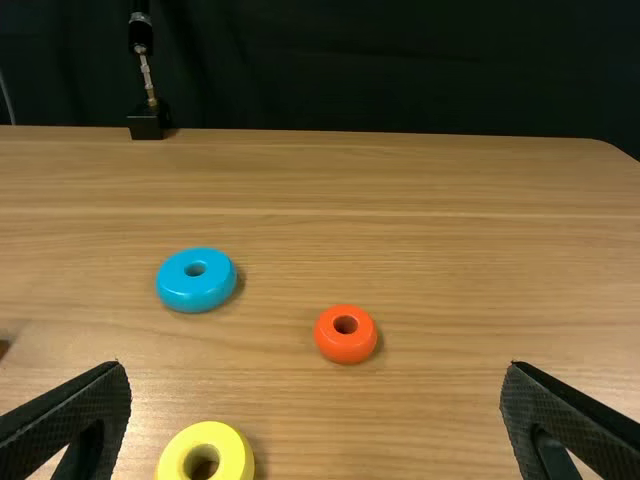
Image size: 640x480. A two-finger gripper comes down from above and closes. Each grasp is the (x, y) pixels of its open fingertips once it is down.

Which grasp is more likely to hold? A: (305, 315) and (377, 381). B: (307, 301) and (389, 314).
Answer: A

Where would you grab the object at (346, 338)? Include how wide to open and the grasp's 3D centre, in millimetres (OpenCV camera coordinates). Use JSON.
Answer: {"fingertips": [[299, 335], [389, 347]], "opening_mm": 64, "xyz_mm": [22, 71, 275]}

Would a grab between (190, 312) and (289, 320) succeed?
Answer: No

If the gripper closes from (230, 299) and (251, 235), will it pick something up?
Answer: No

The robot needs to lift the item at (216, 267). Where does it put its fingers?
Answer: [[144, 297], [249, 274]]

